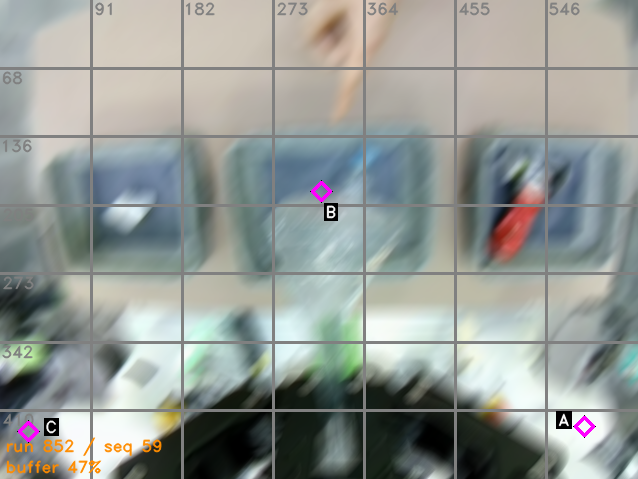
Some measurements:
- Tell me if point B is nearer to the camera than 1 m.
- Yes.
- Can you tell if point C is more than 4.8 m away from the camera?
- No.
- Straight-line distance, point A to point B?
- 0.600 m.
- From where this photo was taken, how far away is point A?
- 0.441 m.
